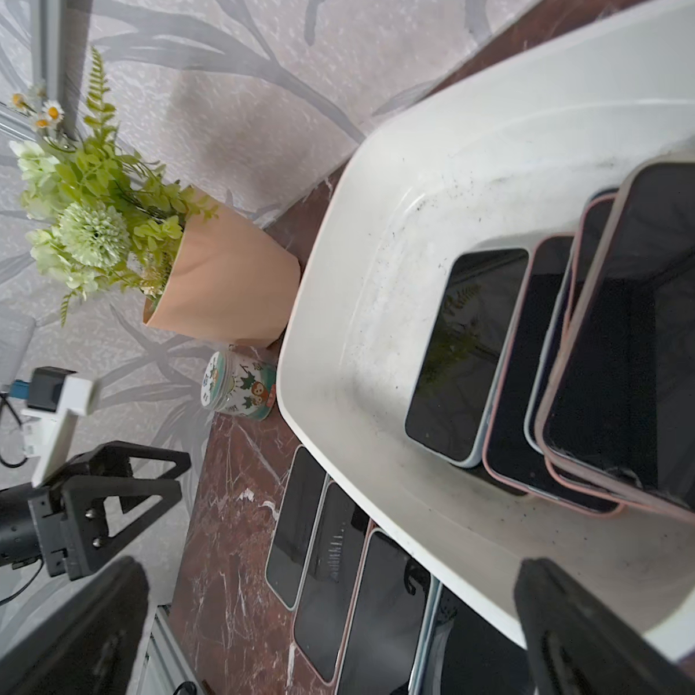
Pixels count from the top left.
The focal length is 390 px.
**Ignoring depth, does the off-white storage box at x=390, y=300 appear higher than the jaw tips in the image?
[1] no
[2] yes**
2

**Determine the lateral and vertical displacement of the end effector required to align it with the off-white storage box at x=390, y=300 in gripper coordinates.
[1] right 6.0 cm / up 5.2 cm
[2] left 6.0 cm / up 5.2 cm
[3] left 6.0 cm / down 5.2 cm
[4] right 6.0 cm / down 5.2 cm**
4

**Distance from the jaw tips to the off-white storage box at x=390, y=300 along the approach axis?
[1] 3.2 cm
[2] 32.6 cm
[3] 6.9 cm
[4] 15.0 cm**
2

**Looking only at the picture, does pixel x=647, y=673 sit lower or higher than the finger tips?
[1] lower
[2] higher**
1

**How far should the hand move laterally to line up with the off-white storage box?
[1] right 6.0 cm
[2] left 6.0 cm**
1

